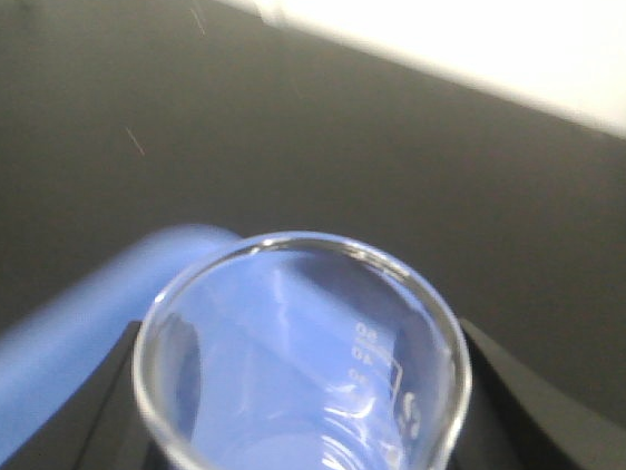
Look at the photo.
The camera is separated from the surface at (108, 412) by 83 mm.
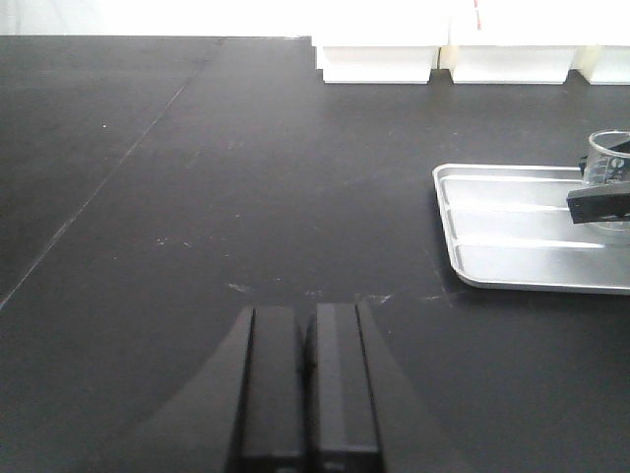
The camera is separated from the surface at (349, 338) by 97 mm.
